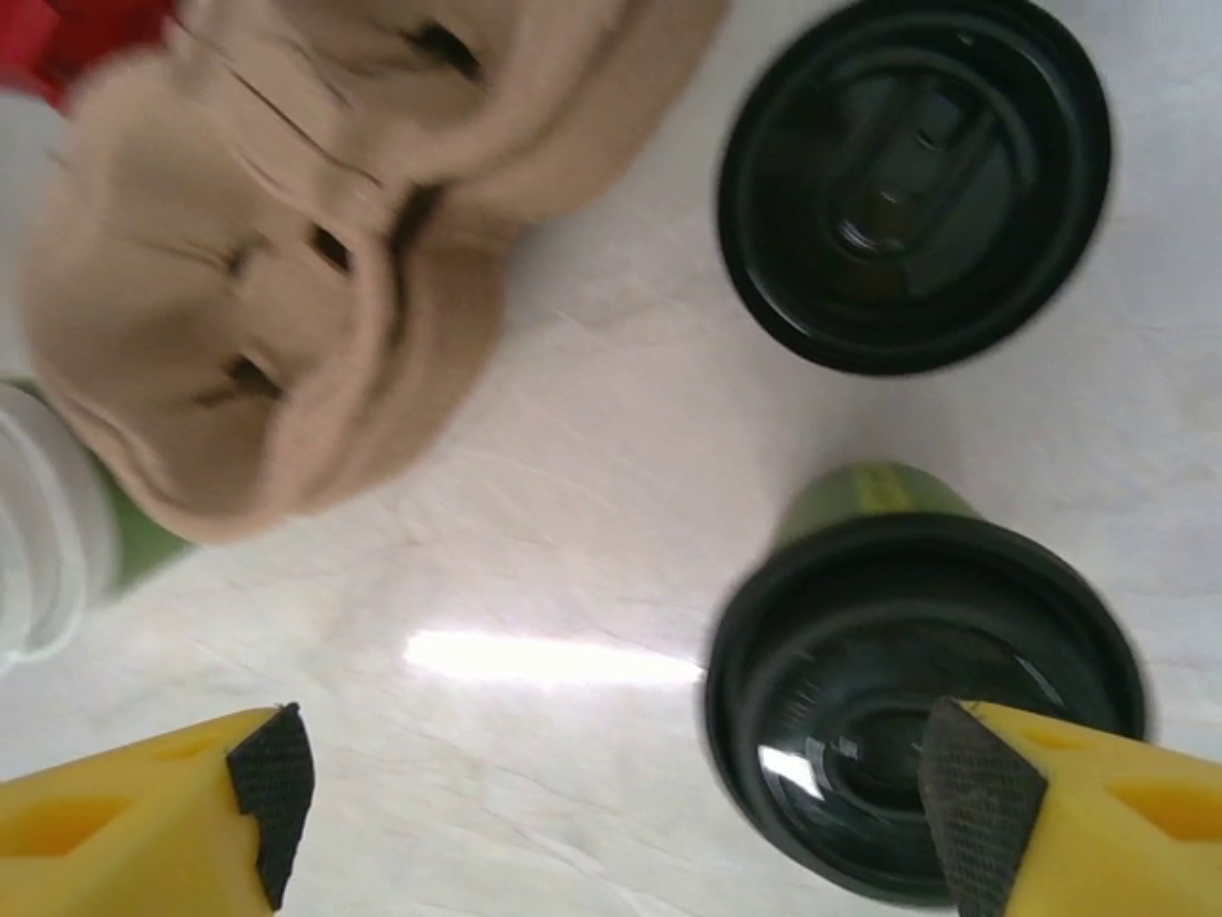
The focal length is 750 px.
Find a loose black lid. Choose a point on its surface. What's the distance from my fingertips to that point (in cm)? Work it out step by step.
Where the fingertips would meet: pixel (614, 744), depth ≈ 9.3 cm
Loose black lid: pixel (915, 176), depth ≈ 18.8 cm
Forward = object depth - fingertip depth = 18.8 - 9.3 = 9.5 cm
Right of the fingertips ≈ 7.7 cm
Down from the fingertips ≈ -10.7 cm
Distance = sqrt(forward^2 + right^2 + down^2) = sqrt(9.5^2 + 7.7^2 + (-10.7)^2) = 16.2 cm
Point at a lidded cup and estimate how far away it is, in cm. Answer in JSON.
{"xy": [917, 690], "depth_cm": 14.3}
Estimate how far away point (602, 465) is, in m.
0.278
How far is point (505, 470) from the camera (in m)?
0.289
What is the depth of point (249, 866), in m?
0.080
